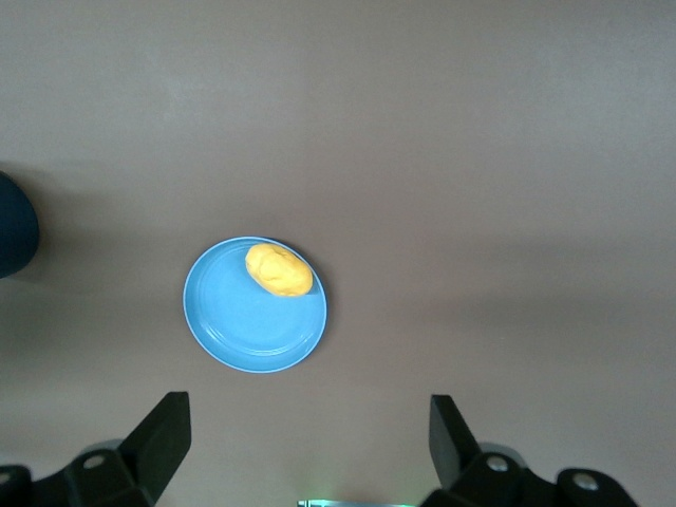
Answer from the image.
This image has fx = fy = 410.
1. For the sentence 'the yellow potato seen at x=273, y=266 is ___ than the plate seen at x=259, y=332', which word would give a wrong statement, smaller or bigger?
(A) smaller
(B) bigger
(B)
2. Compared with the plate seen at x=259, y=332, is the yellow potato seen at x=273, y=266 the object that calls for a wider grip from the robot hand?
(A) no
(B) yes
(A)
